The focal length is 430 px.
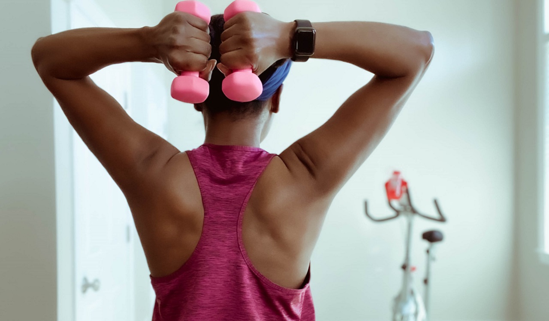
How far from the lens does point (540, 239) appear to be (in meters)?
3.28

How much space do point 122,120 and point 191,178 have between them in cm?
14

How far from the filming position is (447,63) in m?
3.65

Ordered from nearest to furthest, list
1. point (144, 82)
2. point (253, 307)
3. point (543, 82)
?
point (253, 307), point (144, 82), point (543, 82)

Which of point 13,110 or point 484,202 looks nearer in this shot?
point 13,110

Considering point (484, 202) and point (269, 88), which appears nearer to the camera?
point (269, 88)

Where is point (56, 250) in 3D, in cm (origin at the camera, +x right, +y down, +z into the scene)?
(-59, 24, 118)

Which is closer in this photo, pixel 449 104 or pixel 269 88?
pixel 269 88

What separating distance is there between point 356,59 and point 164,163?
1.09 feet

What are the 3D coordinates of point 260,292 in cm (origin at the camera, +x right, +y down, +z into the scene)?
(-2, 20, 65)

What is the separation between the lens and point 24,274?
113 centimetres

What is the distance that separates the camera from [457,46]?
365 cm

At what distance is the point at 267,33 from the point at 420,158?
3.26 meters

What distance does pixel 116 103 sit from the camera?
69cm

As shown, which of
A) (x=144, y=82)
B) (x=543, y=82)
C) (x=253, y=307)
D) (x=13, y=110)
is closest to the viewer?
(x=253, y=307)

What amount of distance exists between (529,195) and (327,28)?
3.43m

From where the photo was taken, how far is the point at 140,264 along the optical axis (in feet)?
8.48

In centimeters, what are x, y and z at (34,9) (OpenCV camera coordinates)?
(-64, -40, 114)

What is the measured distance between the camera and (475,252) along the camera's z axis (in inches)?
141

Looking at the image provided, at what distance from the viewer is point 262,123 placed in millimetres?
784

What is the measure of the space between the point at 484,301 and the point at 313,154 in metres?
3.59

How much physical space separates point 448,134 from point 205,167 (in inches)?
132

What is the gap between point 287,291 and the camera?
64 centimetres
